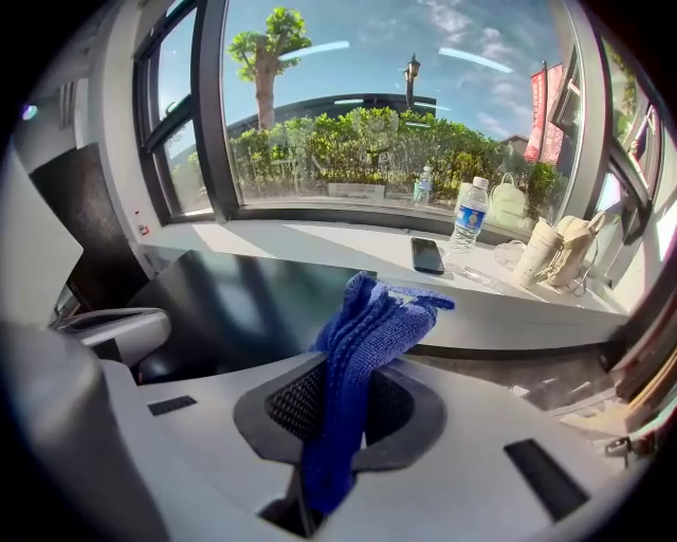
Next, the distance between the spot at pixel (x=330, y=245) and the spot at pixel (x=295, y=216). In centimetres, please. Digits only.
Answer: 28.2
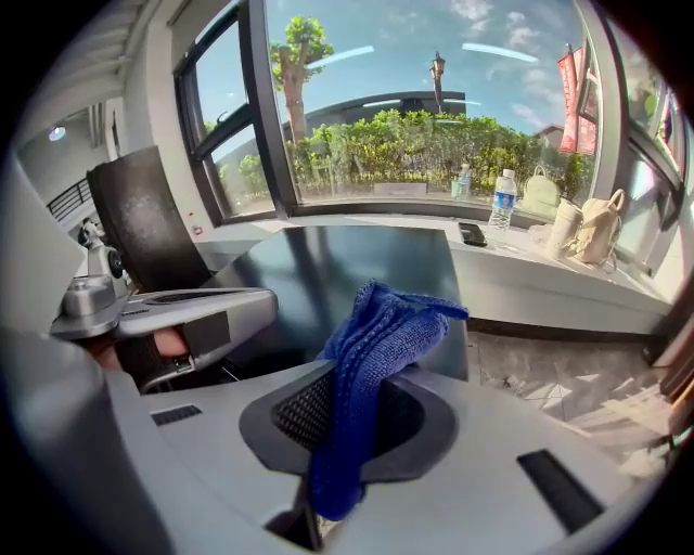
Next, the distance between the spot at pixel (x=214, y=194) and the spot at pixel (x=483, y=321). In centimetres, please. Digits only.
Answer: 207.1
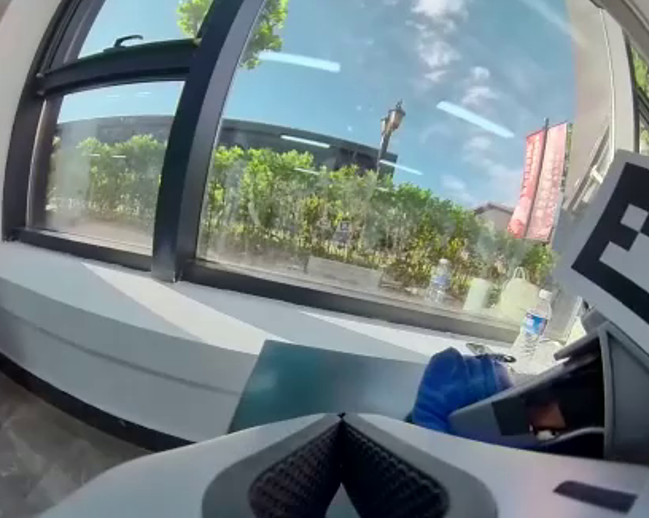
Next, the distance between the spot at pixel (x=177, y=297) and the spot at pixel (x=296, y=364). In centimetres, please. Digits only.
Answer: 45.4
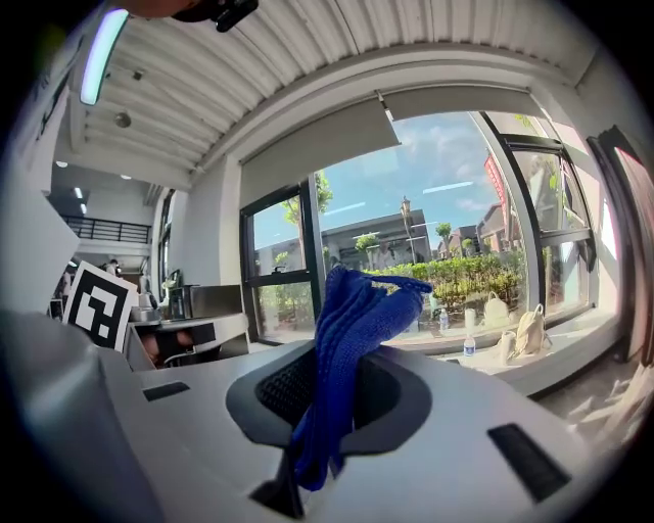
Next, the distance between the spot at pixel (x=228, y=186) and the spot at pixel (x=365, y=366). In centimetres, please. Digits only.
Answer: 211.0
